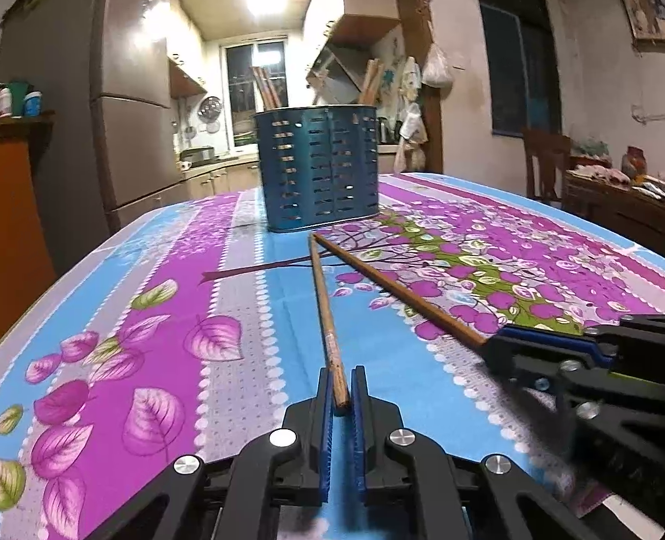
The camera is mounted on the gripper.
Query: Compute the depth of the blue slotted holder at (320, 169) in camera coordinates.
A. 71 centimetres
B. 34 centimetres
Result: B.
Query: Need the farther of the fridge at (131, 113) and the surface at (128, 406) from the camera.
A. the surface at (128, 406)
B. the fridge at (131, 113)
Result: B.
Query: what is distance of the surface at (299, 439) to the camera
A. 14 centimetres
B. 26 centimetres
C. 8 centimetres
Result: C.
Query: Which is closer: the surface at (488, 280), the surface at (161, 163)?
A. the surface at (161, 163)
B. the surface at (488, 280)
Result: B.
Query: Verify: the surface at (567, 386) has smaller depth from the camera than the surface at (239, 90).
A. Yes
B. No
Result: A.
Query: Quick one: depth of the surface at (461, 145)?
A. 107 centimetres
B. 155 centimetres
Result: B.
